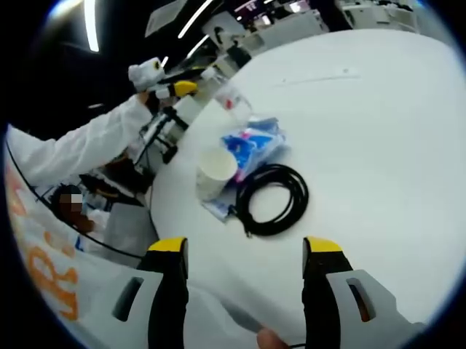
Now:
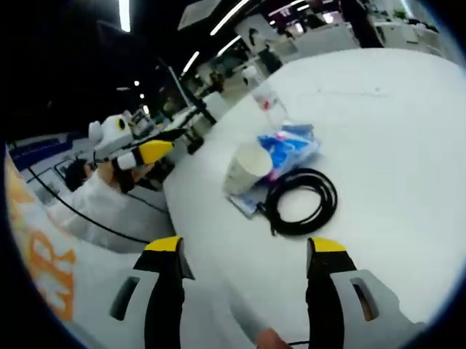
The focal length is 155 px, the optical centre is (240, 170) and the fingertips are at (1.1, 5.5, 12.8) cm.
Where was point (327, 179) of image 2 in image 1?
[295, 172]
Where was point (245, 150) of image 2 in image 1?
[207, 157]
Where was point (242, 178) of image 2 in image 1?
[208, 185]
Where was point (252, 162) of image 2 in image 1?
[215, 167]
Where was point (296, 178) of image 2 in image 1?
[265, 175]
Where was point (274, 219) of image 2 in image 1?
[247, 221]
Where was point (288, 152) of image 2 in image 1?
[251, 150]
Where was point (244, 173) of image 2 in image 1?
[208, 179]
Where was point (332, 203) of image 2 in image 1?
[303, 198]
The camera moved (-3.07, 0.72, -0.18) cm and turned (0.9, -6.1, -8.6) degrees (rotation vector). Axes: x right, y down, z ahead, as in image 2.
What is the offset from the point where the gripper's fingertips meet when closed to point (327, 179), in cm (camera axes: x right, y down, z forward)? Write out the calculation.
Match in image 1: (295, 172)
Lens distortion: too large to triangulate
Depth by eye ≈ 20.5 cm
Right of the camera ≈ 12.9 cm
Down from the camera ≈ 1.3 cm
From the fingertips = (right, down, depth) − fingertips = (12.9, 1.3, 20.5) − (1.1, 5.5, 12.8) = (11.8, -4.2, 7.7) cm
Would the fingertips close on that exact spot? no
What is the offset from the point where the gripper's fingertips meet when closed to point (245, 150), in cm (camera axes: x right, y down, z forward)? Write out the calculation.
Match in image 1: (207, 157)
Lens distortion: small
Without the rotation = (207, 157) rotated by (-0.9, 6.1, 8.6) degrees = (226, 156)
Parallax in x = 226 − 245 = -19 px
Pixels from centre = 226 − 240 = -14 px
Depth = (focal length × move right − pixels from centre × move ahead) ÷ parallax = (155 × (-3.07) − (-14) × (-0.18)) ÷ (-19) = (-475.85 − 2.52) ÷ (-19) = -478.37 ÷ (-19) = 25.2 cm
Right of the camera = (x − centre x) × depth ÷ focal length = (245 − 240) × 25.2 ÷ 155 = 0.8 cm
Down from the camera = (y − centre y) × depth ÷ focal length = (150 − 170) × 25.2 ÷ 155 = -3.3 cm
From the fingertips = (right, down, depth) − fingertips = (0.8, -3.3, 25.2) − (1.1, 5.5, 12.8) = (-0.3, -8.8, 12.4) cm
Would the fingertips close on that exact spot? no
